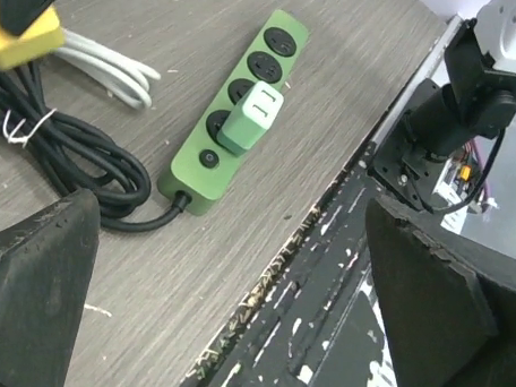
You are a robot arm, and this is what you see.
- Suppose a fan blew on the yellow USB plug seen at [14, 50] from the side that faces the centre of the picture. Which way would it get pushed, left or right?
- Left
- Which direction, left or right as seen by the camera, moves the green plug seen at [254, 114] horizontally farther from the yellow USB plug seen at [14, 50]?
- Right
